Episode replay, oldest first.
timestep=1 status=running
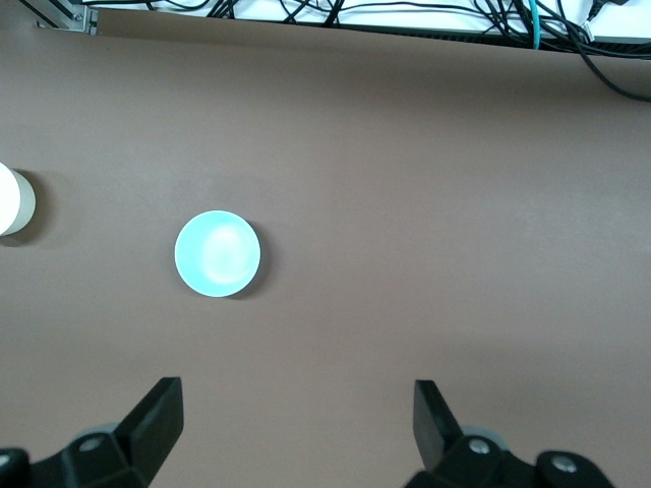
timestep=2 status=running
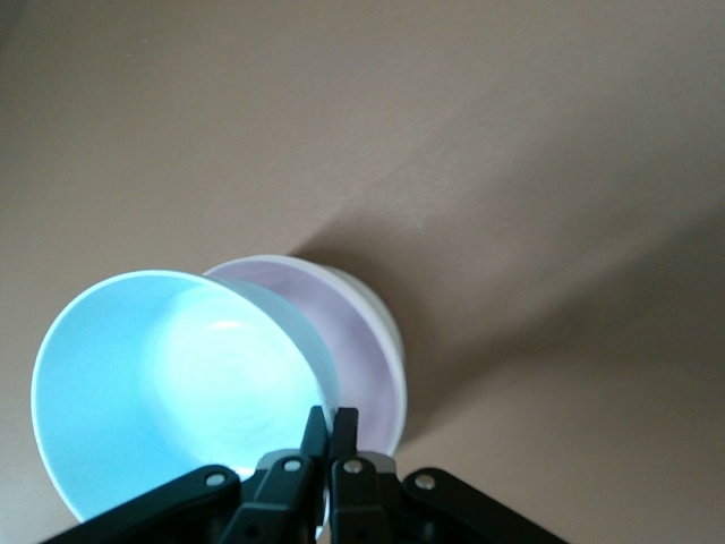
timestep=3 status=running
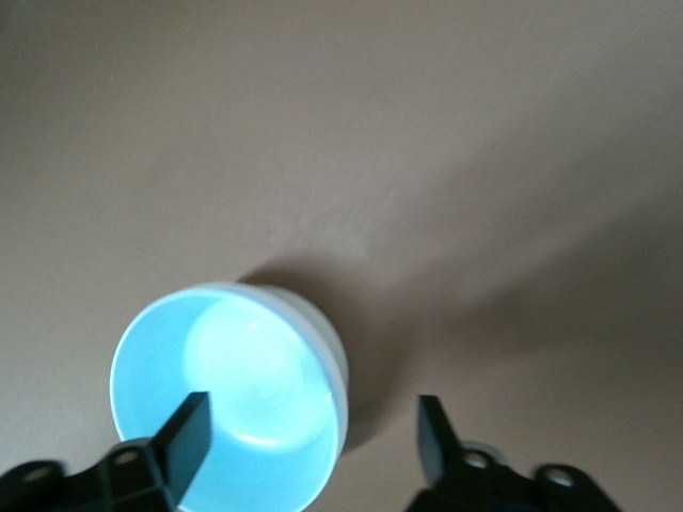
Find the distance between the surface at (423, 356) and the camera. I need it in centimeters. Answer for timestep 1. The depth is 56.9 cm.
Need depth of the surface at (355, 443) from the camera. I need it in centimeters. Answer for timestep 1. Somewhere near 56.5 cm.
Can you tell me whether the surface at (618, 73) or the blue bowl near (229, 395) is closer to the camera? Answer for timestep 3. The surface at (618, 73) is closest.
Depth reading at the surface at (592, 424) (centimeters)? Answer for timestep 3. Around 19.9 cm.
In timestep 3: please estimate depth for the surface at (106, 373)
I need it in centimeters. About 27.8 cm from the camera.
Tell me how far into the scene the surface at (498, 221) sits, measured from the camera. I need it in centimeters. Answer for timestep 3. That's 20.1 cm.
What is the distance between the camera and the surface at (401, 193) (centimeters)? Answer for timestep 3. About 21.3 cm.
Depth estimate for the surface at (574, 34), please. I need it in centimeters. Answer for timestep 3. Estimated at 18.4 cm.
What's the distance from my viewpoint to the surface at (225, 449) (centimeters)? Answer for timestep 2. I'd estimate 19.5 cm.
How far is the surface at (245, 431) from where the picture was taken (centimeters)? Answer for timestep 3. Close to 23.4 cm.
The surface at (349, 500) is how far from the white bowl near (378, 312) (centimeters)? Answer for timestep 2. Straight line: 11.8 cm.
